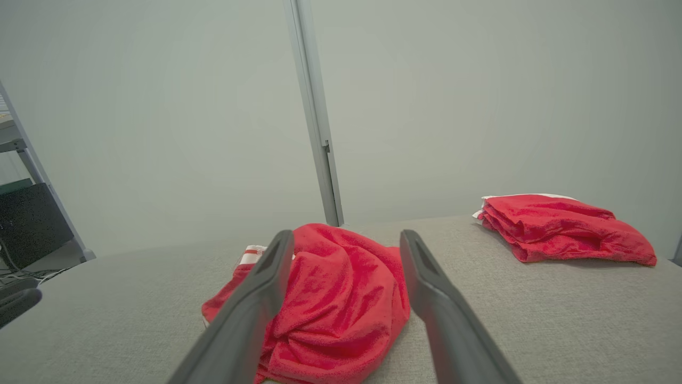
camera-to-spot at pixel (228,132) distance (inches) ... 30
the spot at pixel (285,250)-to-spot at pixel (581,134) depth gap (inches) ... 22
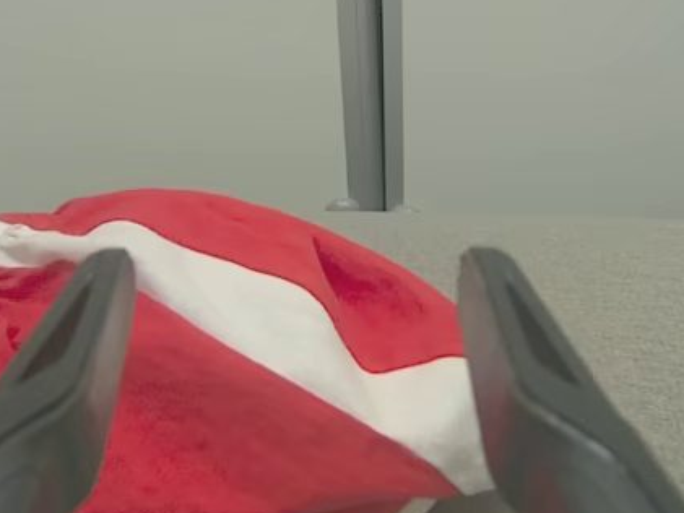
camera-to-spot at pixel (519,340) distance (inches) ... 4
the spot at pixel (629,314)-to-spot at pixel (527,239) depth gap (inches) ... 3
